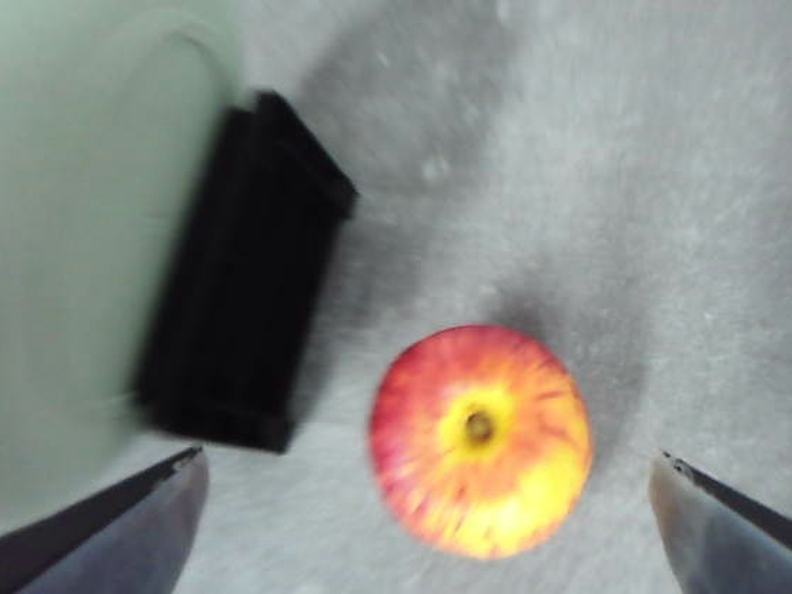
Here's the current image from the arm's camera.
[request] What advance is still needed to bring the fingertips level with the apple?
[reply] It's 2.0 in.
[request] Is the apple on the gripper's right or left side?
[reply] Easy: right.
